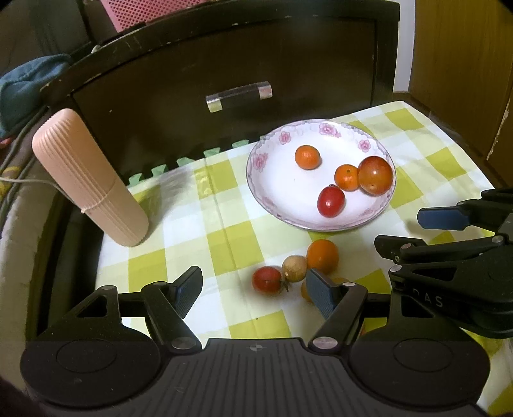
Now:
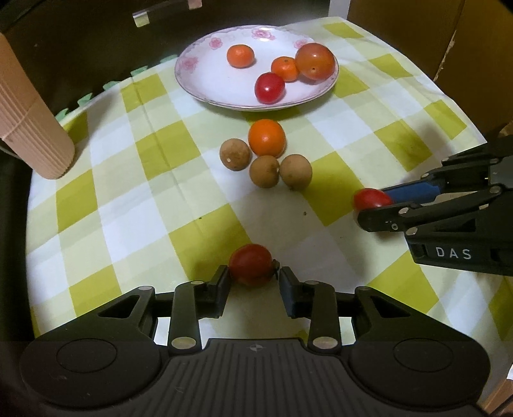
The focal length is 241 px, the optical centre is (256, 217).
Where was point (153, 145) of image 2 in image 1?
[222, 242]
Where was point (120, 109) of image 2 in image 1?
[193, 194]
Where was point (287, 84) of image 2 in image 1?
[348, 194]
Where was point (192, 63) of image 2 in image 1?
[262, 160]
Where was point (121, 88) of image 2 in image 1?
[194, 169]
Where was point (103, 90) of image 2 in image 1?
[177, 165]
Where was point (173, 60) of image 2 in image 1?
[244, 148]
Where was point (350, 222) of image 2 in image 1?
hidden
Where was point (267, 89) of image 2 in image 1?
[328, 204]
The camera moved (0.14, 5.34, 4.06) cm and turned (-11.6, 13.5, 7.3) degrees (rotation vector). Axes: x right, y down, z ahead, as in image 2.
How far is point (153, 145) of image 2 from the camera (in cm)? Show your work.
In image 1: (222, 242)
Lens distortion: too large to triangulate
Depth ≈ 21.3 cm
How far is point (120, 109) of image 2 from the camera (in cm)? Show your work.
In image 1: (193, 194)
Lens distortion: too large to triangulate
Depth ≈ 23.6 cm
